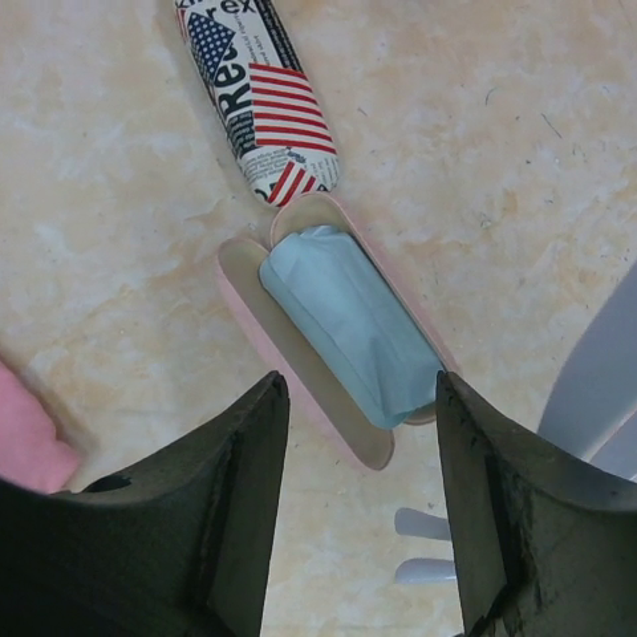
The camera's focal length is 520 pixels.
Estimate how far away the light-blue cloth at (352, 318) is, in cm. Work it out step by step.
Actual span ≈ 13.3 cm
Edge pixels: (288, 237), (421, 406)
Span in pixels = sqrt((421 - 288)^2 + (406 - 237)^2) = 215 px
Depth = focal length * actual span / span in pixels = 520 * 13.3 / 215 = 32.2 cm
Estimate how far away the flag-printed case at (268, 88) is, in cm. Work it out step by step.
Actual span ≈ 5.9 cm
Edge pixels: (217, 110), (303, 74)
Span in pixels = sqrt((303 - 217)^2 + (110 - 74)^2) = 93 px
Depth = focal length * actual span / span in pixels = 520 * 5.9 / 93 = 33.0 cm
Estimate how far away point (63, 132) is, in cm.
31.3
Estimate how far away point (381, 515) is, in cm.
33.5
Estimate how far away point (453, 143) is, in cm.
37.9
